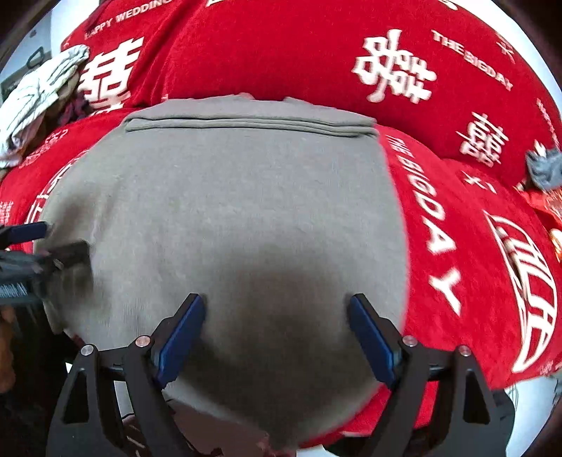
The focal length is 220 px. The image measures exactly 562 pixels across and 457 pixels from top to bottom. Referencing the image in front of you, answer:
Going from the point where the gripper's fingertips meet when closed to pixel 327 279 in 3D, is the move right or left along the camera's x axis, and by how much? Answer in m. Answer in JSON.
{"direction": "right", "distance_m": 0.028}

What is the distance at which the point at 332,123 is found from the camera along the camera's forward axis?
23.9cm

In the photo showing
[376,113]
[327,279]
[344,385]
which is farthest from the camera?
[376,113]

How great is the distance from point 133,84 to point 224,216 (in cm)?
66.5

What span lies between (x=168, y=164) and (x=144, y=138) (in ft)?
0.331

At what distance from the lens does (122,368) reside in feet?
0.178

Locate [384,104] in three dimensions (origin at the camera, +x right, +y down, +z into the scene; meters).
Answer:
(0.243, -0.303, 0.370)

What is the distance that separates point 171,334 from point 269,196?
0.114 metres

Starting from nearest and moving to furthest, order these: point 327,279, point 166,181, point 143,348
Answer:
point 143,348 → point 327,279 → point 166,181

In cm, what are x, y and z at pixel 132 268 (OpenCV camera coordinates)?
(-9.2, 1.8, 11.6)

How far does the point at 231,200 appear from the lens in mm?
152

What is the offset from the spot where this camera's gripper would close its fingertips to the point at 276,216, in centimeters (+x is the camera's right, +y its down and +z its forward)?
(-0.1, -5.2, 1.5)

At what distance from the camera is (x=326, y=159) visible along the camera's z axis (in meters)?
0.193

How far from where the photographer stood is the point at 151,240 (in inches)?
5.07

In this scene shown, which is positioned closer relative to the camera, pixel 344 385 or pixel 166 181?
pixel 344 385

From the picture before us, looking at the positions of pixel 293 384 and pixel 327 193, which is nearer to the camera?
pixel 293 384

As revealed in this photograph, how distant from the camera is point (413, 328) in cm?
11.0

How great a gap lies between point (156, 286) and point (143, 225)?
0.170 feet

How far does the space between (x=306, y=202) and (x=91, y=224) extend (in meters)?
0.182

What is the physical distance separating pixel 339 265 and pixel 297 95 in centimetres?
45.2

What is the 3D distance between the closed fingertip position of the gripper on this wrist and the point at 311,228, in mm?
50

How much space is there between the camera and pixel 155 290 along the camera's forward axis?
0.109m

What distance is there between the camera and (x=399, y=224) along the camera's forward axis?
0.141 metres

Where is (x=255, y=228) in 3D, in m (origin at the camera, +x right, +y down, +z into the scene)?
(-0.013, -0.007, 0.138)

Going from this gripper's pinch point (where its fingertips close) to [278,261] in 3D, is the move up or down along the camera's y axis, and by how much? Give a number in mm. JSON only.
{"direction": "up", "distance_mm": 24}

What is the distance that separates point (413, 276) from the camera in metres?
0.130

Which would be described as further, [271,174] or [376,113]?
[376,113]
